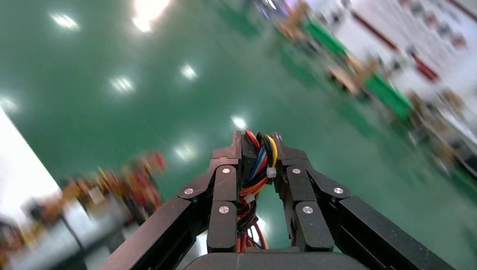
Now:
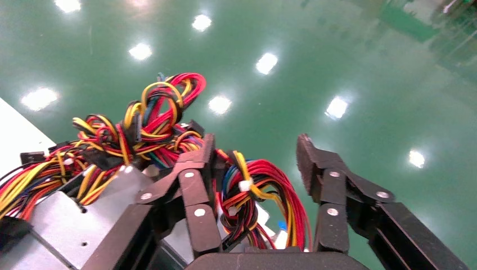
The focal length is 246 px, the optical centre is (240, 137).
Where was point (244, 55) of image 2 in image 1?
[221, 115]
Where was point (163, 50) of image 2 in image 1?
[152, 95]
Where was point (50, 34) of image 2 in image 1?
[58, 59]
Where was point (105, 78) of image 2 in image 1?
[94, 107]
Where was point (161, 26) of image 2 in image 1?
[156, 74]
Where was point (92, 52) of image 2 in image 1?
[89, 82]
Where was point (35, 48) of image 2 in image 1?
[40, 68]
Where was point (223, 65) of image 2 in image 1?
[200, 119]
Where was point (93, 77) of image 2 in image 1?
[83, 104]
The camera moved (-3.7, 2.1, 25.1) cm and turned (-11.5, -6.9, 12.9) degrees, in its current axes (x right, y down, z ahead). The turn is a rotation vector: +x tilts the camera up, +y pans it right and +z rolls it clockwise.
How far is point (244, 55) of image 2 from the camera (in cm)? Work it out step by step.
Same point in image 1: (221, 115)
Lens distortion: small
Corrected for the turn = (221, 115) rotated by (11.5, 6.9, -12.9) degrees = (240, 66)
Parallax in y = 66 - 55 = 11 px
Pixels from centre = 66 - 137 = -71 px
Depth = (focal length × move down - pixels from centre × move ahead) / parallax = (246 × 2.1 - (-71) × 25.1) / 11 = (516.6 - (-1782.1)) / 11 = 2298.7 / 11 = 209.0 cm
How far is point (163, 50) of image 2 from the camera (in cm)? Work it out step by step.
Same point in image 1: (152, 95)
Lens distortion: small
Corrected for the turn = (152, 95) rotated by (11.5, 6.9, -12.9) degrees = (168, 63)
Parallax in y = 63 - 50 = 13 px
Pixels from centre = 63 - 137 = -74 px
Depth = (focal length × move down - pixels from centre × move ahead) / parallax = (246 × 2.1 - (-74) × 25.1) / 13 = (516.6 - (-1857.4)) / 13 = 2374 / 13 = 182.6 cm
